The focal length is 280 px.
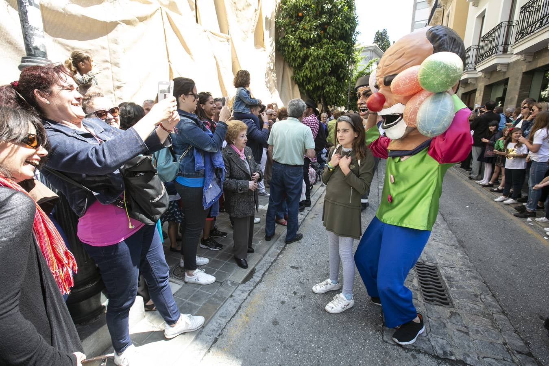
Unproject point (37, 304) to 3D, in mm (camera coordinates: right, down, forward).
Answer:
(-852, 438, 1019)

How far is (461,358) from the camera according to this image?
217 centimetres

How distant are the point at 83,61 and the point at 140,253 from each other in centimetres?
215

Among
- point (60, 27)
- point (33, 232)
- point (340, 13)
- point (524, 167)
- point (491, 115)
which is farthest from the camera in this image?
point (340, 13)

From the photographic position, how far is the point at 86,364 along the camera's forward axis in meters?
1.54

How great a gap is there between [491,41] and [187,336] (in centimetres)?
1636

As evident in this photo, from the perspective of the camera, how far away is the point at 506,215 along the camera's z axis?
538cm

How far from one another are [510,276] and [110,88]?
592 centimetres

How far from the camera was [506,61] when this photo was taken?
11.0 meters

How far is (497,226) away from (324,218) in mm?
3928

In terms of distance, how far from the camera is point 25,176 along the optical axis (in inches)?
44.4

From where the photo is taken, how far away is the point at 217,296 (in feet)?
9.36

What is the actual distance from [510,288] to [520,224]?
2.55m

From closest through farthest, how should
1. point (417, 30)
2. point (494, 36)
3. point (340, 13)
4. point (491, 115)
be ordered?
point (417, 30) < point (491, 115) < point (340, 13) < point (494, 36)

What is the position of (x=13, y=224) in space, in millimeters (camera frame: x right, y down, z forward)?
(-816, 129, 887)

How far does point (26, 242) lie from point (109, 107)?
2.51m

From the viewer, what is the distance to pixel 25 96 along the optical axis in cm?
142

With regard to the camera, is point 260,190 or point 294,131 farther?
point 260,190

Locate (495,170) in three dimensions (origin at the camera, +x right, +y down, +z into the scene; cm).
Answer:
(557, -32, 715)

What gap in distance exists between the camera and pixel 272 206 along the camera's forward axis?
4.11 m

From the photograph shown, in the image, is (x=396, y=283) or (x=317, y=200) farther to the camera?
(x=317, y=200)

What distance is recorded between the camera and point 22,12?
1927 millimetres

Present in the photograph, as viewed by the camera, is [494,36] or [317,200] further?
[494,36]
